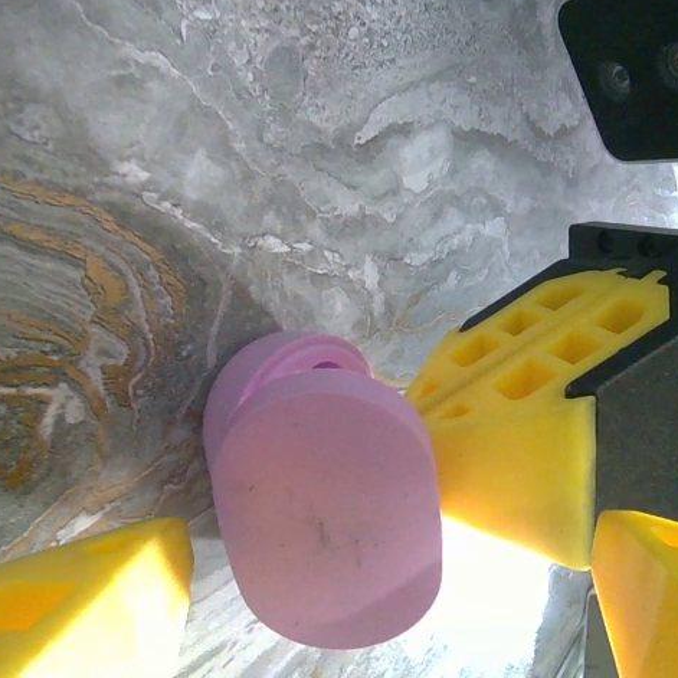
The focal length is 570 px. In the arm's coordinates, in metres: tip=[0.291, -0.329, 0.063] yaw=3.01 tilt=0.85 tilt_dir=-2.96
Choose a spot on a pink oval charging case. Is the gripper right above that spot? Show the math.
Pink oval charging case: pixel (324, 507)
Going straight down, the gripper lands at: (364, 532)
Gap right in the picture: about -0.005 m
Gap up in the picture: about 0.004 m
Picture right, in the arm's axes = (cos(yaw), sin(yaw)) = (cos(3.01), sin(3.01)) = (-0.991, 0.131)
Picture up, in the arm's axes = (-sin(yaw), cos(yaw)) = (-0.131, -0.991)
Move = gap right * picture right + gap up * picture up = -0.005 * (-0.991, 0.131) + 0.004 * (-0.131, -0.991) = (0.004, -0.005) m
Target = tip + move = (0.291, -0.329) + (0.004, -0.005) = (0.295, -0.334) m
Distance to move = sqrt(0.004^2 + (-0.005)^2) = 0.006 m
Lined up (within 0.02 m)? 0.006 < 0.02, so yes
